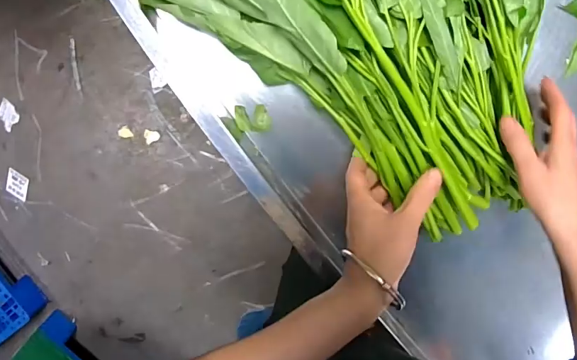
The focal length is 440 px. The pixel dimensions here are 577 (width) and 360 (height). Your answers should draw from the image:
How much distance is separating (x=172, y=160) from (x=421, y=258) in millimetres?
970

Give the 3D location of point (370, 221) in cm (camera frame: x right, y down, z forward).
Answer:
(6.4, 3.4, 34.2)

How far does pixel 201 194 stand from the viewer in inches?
51.72

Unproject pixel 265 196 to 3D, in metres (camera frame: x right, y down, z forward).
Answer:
(-0.021, 0.016, 0.418)

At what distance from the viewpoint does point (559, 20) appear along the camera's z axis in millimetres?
371

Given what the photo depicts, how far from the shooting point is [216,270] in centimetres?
141.3

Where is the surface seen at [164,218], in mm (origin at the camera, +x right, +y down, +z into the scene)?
(-394, 129, 1364)

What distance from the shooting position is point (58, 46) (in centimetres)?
120.6

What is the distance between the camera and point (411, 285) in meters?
0.476

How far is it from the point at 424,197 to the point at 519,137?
9.6 centimetres

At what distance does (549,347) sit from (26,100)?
1.561m

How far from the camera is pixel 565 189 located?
0.301 meters

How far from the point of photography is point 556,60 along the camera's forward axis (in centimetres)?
38.3

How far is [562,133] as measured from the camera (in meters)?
0.313

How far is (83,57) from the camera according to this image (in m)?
1.214
